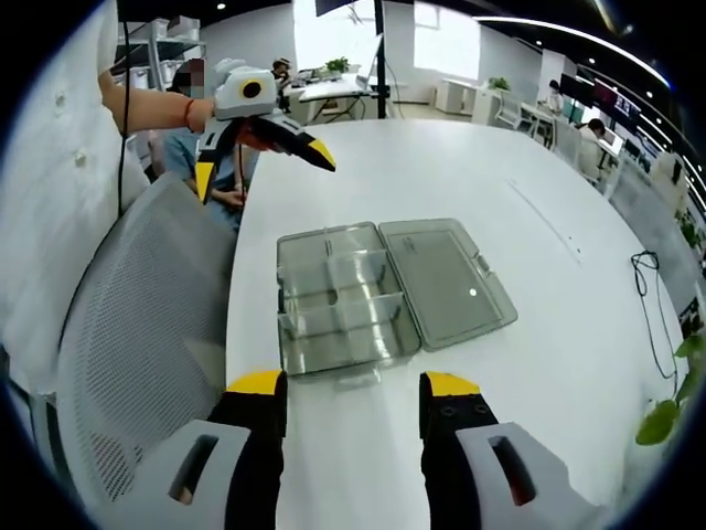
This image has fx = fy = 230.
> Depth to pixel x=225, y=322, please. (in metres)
about 0.265 metres
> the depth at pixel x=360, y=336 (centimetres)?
about 22.7 centimetres
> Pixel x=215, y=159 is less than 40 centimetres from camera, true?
yes
